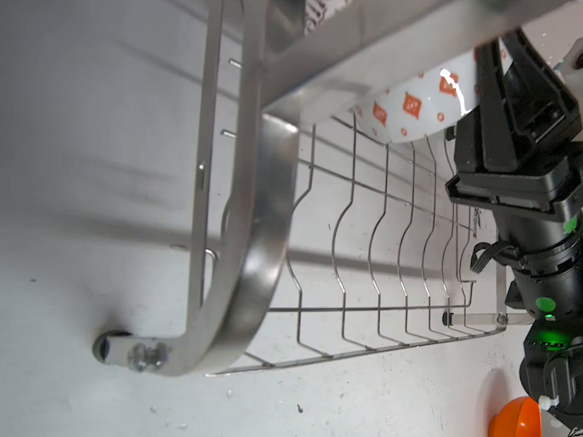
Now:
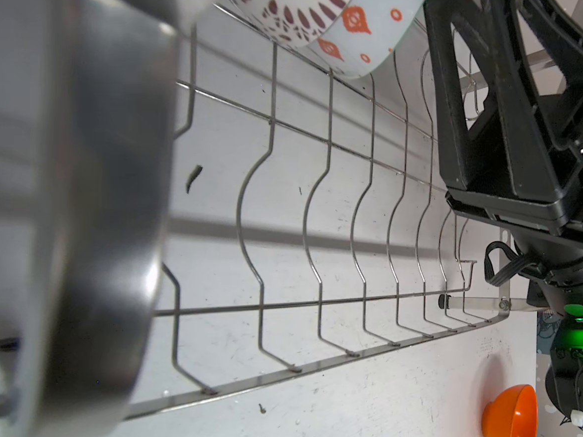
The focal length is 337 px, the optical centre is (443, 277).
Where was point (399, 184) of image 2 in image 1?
[408, 214]
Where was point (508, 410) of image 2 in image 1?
[512, 421]
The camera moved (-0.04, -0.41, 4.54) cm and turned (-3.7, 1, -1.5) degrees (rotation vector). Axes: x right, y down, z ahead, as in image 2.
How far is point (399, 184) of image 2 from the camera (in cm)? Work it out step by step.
In image 1: (408, 214)
Lens distortion: small, but non-square pixels can throw off triangulation
Depth by eye ≈ 31.5 cm
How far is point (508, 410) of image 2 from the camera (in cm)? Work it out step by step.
In image 1: (512, 421)
Lens distortion: small, but non-square pixels can throw off triangulation
Depth by eye ≈ 44.4 cm
